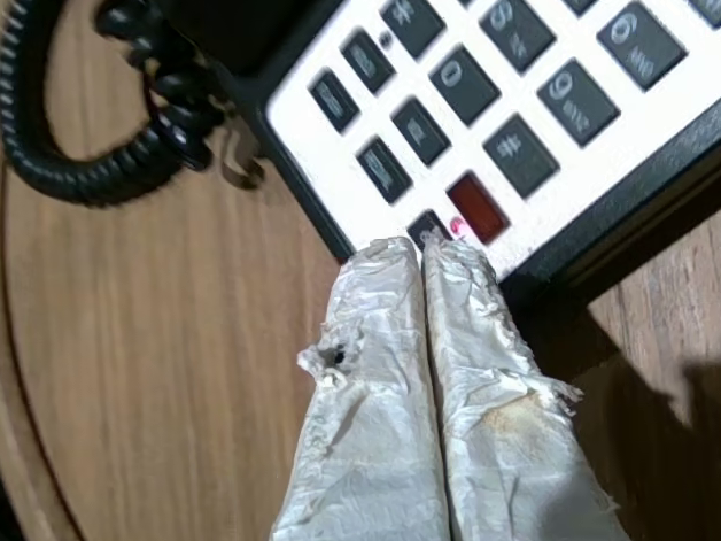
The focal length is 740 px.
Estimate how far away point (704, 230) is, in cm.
17.0
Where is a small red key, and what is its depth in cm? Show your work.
Location: (478, 208)
Opposite edges: (458, 181), (497, 235)
Size in the image = √((497 - 458)² + (235 - 181)²) = 67 px
Actual size ≈ 1.5 cm
Depth = focal length · actual size / size in the image = 740 · 1.5 / 67 = 16.6 cm
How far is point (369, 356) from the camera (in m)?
0.09
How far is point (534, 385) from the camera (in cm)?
9.1
